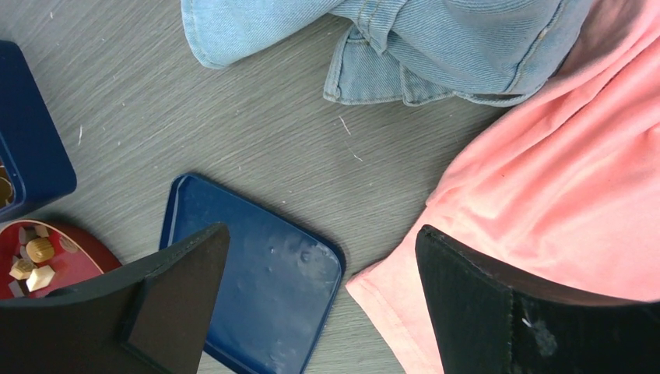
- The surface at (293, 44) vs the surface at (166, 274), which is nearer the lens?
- the surface at (166, 274)
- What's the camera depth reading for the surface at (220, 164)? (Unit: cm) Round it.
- 31 cm
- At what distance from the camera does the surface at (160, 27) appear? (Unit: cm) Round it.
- 30 cm
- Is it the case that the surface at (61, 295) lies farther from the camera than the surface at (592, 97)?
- nope
